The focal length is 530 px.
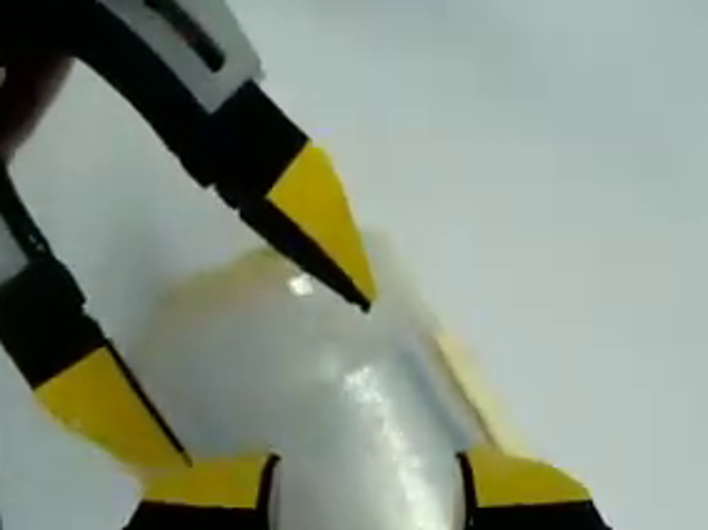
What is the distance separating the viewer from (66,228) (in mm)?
313

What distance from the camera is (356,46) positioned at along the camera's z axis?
38.3cm

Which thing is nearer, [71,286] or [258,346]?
[71,286]

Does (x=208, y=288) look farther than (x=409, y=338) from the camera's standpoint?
Yes

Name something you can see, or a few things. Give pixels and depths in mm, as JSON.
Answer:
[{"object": "container", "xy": [303, 376], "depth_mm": 244}]

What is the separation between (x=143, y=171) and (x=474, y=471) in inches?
12.02

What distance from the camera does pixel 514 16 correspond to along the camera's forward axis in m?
0.39

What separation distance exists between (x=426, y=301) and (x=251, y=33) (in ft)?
0.95

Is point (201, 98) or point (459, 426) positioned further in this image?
point (459, 426)

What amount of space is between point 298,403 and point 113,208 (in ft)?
0.59

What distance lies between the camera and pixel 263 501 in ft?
0.28

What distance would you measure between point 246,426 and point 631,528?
177mm

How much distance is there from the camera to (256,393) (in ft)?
0.79

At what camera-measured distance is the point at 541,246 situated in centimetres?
26.6

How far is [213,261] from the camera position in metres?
0.29

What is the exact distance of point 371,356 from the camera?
0.25 meters

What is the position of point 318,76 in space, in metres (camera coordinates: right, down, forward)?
(-0.026, -0.137, 0.367)

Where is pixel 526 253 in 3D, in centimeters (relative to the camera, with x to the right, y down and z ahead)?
(8.9, -0.5, 26.5)
